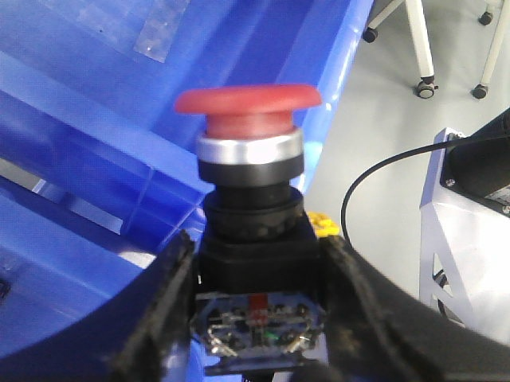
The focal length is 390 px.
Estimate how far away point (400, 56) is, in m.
1.531
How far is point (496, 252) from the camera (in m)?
0.418
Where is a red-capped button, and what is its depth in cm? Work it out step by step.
Location: (256, 111)
Edges: (247, 85), (249, 139)
Size in the image = sqrt((249 - 247)^2 + (139 - 85)^2) = 54 px
Physical size: about 1.3 cm
Distance from the camera = focal length * physical size / size in the image = 390 * 1.3 / 54 = 9.4 cm
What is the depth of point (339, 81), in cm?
23.0
